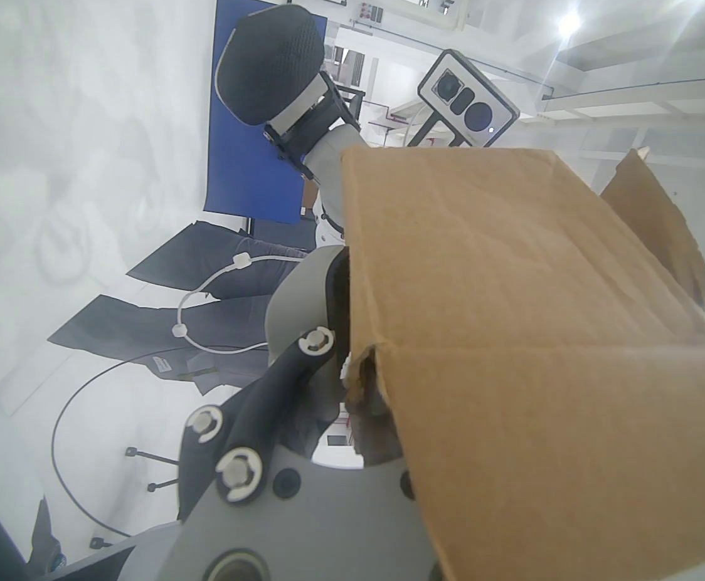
1. What's the difference between how far the spot at (543, 69) is and how far the spot at (41, 500) is from the camera?
1. 2.10 meters
2. 1.08 meters
3. 4.07 meters
3. 4.07 meters
2. how much further back is the spot at (497, 54) compared to the spot at (630, 101)
1. 0.72 meters
2. 1.63 meters
3. 1.09 meters
1. 0.72 meters
3. Tell me which of the spot at (285, 173) and the spot at (532, 4) sits nearer to the lens.
1. the spot at (285, 173)
2. the spot at (532, 4)
1. the spot at (285, 173)
4. How far away does the spot at (127, 476) sit from the point where this was shot?
1. 2.66 meters
2. 4.08 meters
3. 1.13 meters
4. 1.73 meters
4. 1.73 meters
